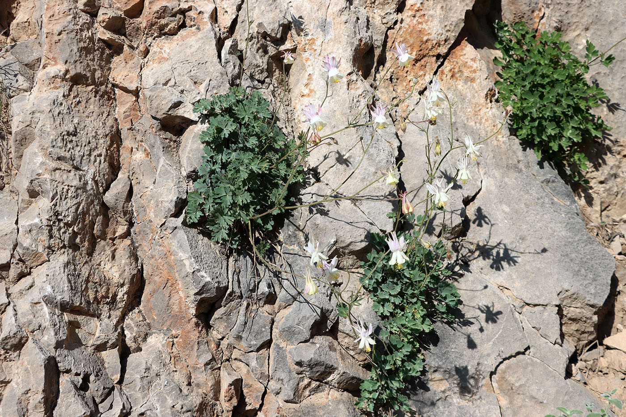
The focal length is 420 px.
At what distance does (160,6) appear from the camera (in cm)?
438

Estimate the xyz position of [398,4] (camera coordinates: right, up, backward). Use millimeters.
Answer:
(990, 2374, -4938)

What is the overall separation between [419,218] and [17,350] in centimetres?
361

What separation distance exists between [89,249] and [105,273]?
0.25 m

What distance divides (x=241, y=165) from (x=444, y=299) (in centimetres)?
230

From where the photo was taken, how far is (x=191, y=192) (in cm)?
381

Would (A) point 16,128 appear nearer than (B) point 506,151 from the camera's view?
Yes

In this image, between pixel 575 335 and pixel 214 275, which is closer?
pixel 214 275

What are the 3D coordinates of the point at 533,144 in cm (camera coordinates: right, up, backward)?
(257, 75, -496)

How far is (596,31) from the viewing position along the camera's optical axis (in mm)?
5148

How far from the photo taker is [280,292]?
3992 mm

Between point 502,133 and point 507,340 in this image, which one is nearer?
point 507,340

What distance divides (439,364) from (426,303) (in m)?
0.57

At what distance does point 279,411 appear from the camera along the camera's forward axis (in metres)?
3.75

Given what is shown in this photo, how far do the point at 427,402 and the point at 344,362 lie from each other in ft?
2.81

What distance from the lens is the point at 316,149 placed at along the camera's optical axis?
4.39 meters

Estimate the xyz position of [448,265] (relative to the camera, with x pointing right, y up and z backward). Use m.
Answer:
(1.42, -0.60, -4.44)

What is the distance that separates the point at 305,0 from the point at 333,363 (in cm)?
380

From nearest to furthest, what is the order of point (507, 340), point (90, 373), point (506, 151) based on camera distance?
point (90, 373) → point (507, 340) → point (506, 151)

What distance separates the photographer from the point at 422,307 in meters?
3.96

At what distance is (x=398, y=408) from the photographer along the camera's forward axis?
379cm

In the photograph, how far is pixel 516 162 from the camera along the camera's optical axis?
16.0 ft

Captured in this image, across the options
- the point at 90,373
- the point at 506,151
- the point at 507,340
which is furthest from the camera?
the point at 506,151
